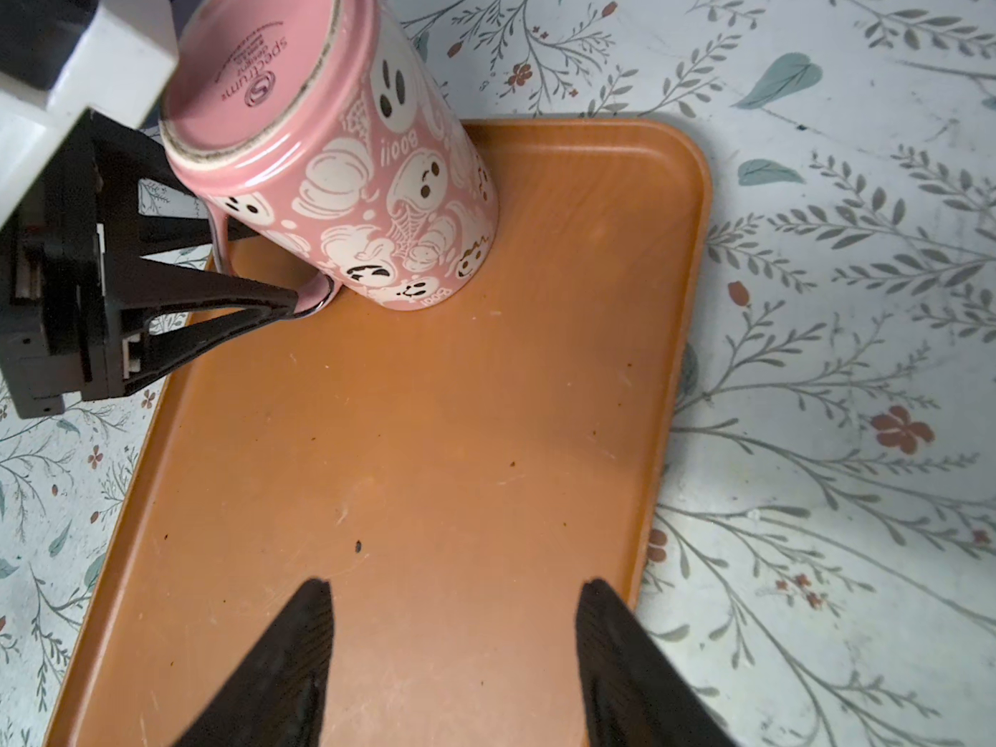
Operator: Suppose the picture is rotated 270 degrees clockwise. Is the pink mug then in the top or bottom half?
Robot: bottom
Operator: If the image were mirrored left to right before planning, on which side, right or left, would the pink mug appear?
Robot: right
